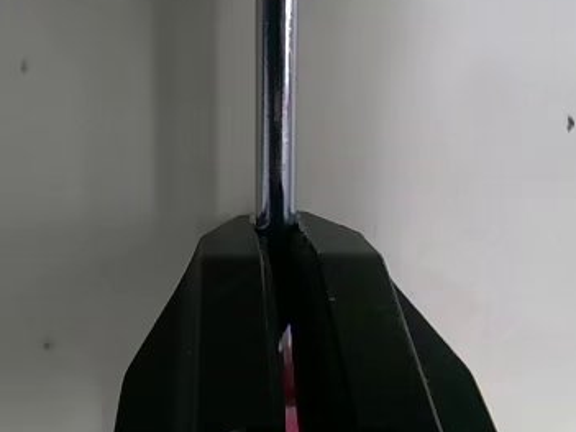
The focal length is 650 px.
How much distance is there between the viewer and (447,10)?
0.092m

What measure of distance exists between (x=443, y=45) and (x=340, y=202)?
0.027 m

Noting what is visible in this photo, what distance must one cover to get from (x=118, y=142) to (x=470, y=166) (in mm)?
52

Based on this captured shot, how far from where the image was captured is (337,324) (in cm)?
7.0

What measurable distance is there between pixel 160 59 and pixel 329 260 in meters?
0.036

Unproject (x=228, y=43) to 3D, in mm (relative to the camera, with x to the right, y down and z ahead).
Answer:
(-8, -24, 88)

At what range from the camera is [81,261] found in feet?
0.315

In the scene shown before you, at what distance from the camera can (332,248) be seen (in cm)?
8.6

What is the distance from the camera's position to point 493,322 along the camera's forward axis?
10.9cm

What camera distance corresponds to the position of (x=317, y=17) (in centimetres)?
8.9

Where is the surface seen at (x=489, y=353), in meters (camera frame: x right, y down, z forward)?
(0.032, 0.022, 0.110)

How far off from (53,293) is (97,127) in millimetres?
27

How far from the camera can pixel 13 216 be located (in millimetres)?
93

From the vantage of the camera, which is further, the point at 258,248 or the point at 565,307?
the point at 565,307

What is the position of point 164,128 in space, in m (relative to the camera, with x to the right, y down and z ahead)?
(-0.018, -0.013, 0.092)

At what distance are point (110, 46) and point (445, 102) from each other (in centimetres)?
4.9

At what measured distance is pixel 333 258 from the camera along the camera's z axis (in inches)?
3.26

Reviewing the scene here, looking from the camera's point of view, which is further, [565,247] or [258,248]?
[565,247]

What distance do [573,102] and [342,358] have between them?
0.058 metres

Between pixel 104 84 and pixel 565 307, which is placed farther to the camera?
pixel 565 307

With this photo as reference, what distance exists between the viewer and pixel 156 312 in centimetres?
10.0
